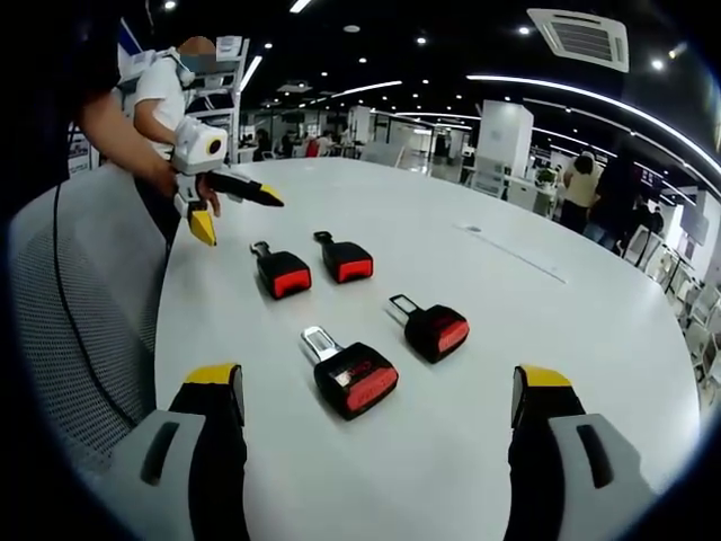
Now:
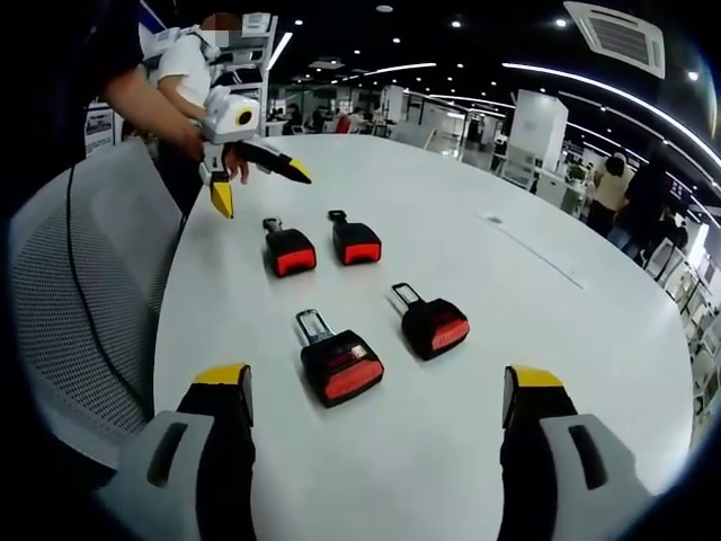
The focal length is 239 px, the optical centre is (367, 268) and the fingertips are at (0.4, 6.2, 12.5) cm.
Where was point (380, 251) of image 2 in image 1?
[372, 267]
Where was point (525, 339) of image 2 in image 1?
[520, 335]
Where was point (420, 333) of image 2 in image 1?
[423, 338]
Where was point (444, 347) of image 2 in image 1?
[449, 349]
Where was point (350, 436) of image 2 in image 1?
[370, 447]
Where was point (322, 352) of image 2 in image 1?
[336, 366]
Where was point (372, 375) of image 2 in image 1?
[388, 382]
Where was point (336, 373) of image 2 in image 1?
[354, 384]
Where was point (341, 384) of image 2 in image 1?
[360, 394]
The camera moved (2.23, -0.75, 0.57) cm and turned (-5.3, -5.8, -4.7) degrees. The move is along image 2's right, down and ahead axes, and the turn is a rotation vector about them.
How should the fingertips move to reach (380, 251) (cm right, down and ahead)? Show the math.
Same point in image 1: (372, 267)
Lens distortion: small
Without the rotation = (372, 267) rotated by (5.3, 5.8, 4.7) degrees = (397, 246)
Parallax in x = 397 - 380 = 17 px
Pixels from centre = 397 - 367 = 30 px
Depth = (focal length · move right - pixels from centre · move ahead) / parallax = (239 · 2.23 - 30 · 0.57) / 17 = (532.97 - 17.1) / 17 = 515.87 / 17 = 30.3 cm
Right of the camera = (x - centre x) · depth / focal length = (380 - 367) · 30.3 / 239 = 1.6 cm
Down from the camera = (y - centre y) · depth / focal length = (251 - 268) · 30.3 / 239 = -2.2 cm
From the fingertips = (right, down, depth) - fingertips = (1.6, -2.2, 30.3) - (0.4, 6.2, 12.5) = (1.2, -8.4, 17.8) cm
Between the fingers? no
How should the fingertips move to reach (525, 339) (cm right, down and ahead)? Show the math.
Same point in image 1: (520, 335)
Lens distortion: too large to triangulate
Estimated depth ≈ 22.7 cm
Right of the camera ≈ 18.5 cm
Down from the camera ≈ 8.3 cm
From the fingertips = (right, down, depth) - fingertips = (18.5, 8.3, 22.7) - (0.4, 6.2, 12.5) = (18.1, 2.1, 10.2) cm
Between the fingers? no
